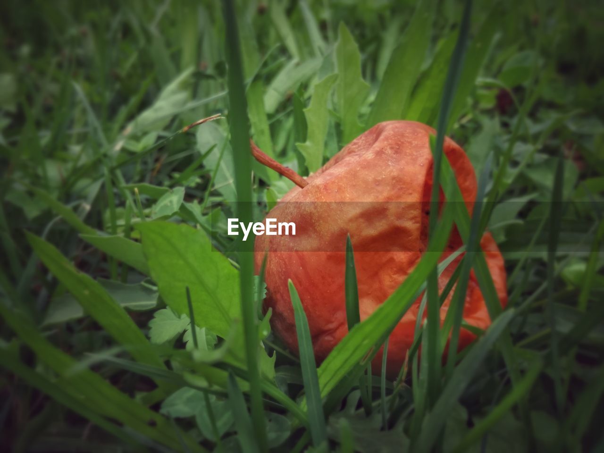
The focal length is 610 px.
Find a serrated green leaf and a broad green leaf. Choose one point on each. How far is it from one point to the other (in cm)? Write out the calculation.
Serrated green leaf: pixel (348, 84), depth: about 22.6 cm
Broad green leaf: pixel (96, 302), depth: about 14.9 cm
Difference across the image: about 9.9 cm
Depth difference = 22.6 - 14.9 = 7.7 cm
Straight-line distance = sqrt(difference across the image^2 + depth difference^2) = sqrt(9.9^2 + 7.7^2) = 12.5 cm
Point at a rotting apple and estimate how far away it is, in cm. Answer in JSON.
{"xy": [371, 233], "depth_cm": 15.8}
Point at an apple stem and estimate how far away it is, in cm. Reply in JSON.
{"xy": [277, 166], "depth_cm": 17.3}
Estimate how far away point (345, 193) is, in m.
0.160
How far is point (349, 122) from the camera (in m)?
0.225
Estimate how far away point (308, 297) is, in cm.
15.9
